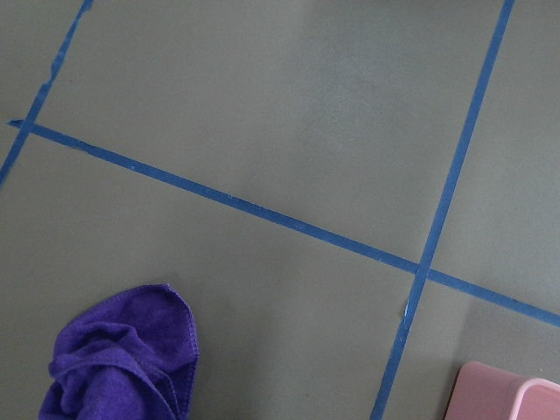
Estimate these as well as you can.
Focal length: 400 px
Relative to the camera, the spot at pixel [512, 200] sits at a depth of 38 centimeters.
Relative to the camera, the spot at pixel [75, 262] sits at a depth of 37 centimeters.
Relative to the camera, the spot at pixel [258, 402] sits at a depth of 36 centimeters.
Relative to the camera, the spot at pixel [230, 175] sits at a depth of 38 centimeters.
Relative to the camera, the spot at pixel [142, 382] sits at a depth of 30 centimeters.
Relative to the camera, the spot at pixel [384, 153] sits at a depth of 39 centimeters.
